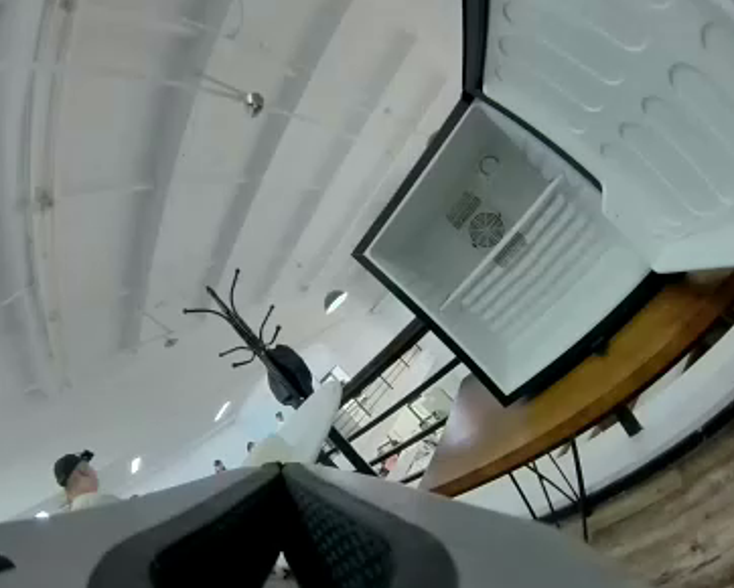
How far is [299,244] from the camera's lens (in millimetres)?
6009

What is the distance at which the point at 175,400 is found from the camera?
4.862 meters

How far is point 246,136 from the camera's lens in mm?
3605

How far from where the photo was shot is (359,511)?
0.071 meters

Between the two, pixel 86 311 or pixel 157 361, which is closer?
pixel 86 311

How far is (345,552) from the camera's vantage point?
0.222ft

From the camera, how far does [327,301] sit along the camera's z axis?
6.537 metres

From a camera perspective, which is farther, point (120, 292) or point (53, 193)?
point (120, 292)

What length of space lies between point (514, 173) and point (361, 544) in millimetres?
922

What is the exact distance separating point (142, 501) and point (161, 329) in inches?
227.78

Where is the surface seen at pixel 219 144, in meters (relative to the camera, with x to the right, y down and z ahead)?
(-1.737, -1.920, 3.349)

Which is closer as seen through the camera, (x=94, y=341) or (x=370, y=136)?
(x=94, y=341)

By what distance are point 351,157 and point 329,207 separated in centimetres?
105.3

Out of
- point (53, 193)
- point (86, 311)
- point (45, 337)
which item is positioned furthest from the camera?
point (86, 311)

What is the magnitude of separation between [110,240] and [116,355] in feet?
7.956

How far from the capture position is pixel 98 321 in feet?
10.748

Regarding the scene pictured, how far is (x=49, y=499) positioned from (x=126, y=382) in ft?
8.764

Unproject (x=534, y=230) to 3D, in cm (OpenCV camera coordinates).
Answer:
(44.6, -16.8, 80.8)

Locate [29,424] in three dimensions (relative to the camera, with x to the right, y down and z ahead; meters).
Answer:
(-5.101, 2.050, 2.657)

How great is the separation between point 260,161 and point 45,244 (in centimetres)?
300.9

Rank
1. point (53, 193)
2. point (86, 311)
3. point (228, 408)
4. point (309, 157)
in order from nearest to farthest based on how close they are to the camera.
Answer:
point (53, 193) < point (86, 311) < point (309, 157) < point (228, 408)

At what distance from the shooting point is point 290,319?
6.765 m

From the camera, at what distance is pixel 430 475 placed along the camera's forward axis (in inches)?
28.91
